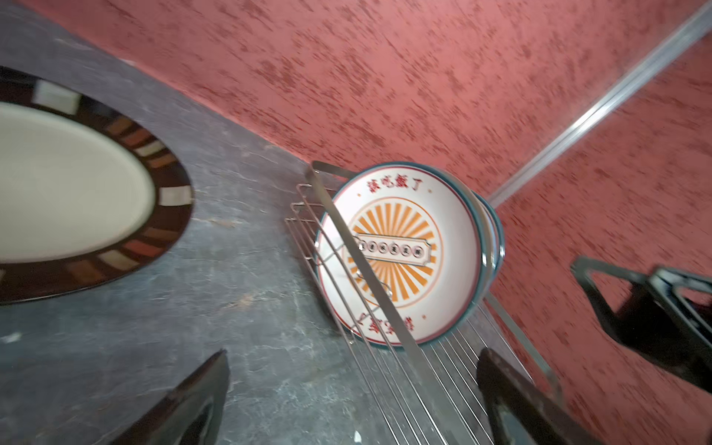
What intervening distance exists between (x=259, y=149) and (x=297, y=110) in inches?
4.65

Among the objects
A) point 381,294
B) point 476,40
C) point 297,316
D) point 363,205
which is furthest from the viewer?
point 476,40

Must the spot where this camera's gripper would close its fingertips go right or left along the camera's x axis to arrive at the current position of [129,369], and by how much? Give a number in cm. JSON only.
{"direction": "left", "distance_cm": 15.5}

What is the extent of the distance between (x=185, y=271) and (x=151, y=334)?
6.0 centimetres

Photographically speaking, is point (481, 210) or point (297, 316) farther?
point (297, 316)

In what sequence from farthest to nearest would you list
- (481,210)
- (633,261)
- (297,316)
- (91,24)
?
(633,261), (91,24), (297,316), (481,210)

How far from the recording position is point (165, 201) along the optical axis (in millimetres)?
254

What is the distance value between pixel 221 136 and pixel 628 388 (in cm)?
96.8

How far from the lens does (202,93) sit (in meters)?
0.459

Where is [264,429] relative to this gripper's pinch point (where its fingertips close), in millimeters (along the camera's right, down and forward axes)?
(-71, 107, 108)

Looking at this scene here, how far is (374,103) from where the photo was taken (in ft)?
1.791

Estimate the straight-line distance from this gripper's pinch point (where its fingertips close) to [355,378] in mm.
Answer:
230

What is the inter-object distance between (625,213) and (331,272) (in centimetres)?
79.1

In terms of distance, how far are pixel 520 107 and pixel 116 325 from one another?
0.851m

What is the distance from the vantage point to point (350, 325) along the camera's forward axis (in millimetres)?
293

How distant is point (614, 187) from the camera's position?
2.175 feet

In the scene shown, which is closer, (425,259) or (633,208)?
(425,259)

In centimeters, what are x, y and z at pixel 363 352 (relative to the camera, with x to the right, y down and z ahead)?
(1.3, 15.8, 32.3)

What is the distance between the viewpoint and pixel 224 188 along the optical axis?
348 mm

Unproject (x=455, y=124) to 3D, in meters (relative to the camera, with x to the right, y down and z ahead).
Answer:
(0.260, -0.231, 0.636)

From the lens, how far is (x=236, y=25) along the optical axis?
1.328ft

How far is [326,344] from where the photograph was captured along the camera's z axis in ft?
0.960

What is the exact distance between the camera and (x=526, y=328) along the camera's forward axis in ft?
2.357

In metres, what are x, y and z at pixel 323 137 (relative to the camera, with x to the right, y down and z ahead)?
(-0.069, -0.178, 0.572)

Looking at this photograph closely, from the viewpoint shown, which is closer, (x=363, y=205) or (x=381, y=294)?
(x=381, y=294)

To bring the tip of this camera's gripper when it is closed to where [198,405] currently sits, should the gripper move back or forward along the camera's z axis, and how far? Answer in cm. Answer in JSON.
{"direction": "back", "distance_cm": 1.8}

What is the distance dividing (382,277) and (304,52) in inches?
15.71
